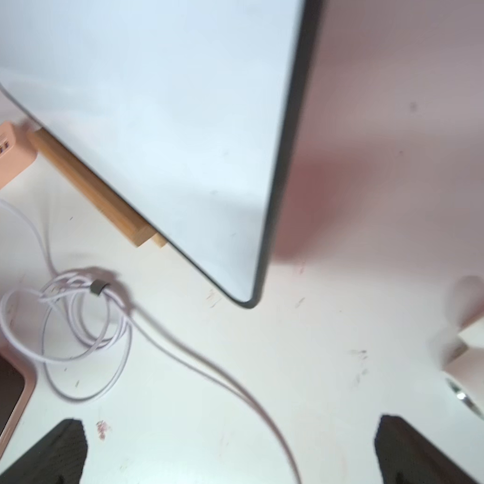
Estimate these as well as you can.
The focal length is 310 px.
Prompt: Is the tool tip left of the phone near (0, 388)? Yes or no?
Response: No.

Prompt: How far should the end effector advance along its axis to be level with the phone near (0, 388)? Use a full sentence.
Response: The forward distance from the fingertips along the gripper's pointing direction to the phone near (0, 388) is 17.2 centimetres.

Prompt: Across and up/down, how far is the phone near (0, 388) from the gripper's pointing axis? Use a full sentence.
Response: To center the phone near (0, 388) on the tool axis, the gripper moves 23.8 centimetres left and 17.2 centimetres down.

